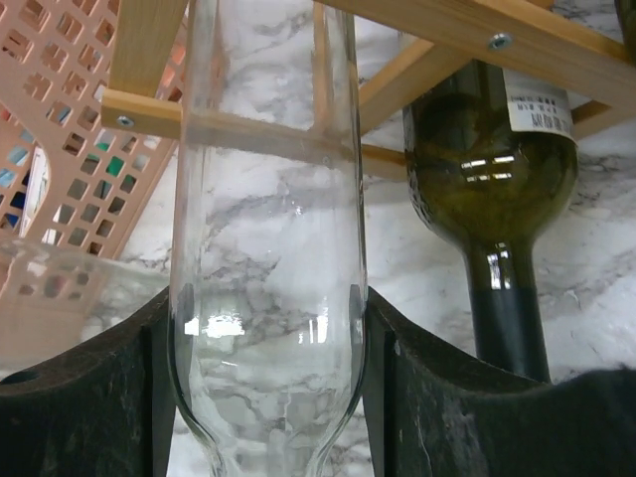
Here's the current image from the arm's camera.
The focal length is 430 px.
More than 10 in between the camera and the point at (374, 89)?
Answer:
No.
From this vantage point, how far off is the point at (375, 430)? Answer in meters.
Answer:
0.109 m or so.
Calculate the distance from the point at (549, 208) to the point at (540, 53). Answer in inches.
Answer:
Approximately 2.6 in.
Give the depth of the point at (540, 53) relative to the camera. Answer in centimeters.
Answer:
It's 15.1 cm away.
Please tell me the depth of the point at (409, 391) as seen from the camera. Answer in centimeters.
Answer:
7.9 cm.
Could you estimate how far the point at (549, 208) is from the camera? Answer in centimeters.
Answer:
I'd say 18.9 cm.
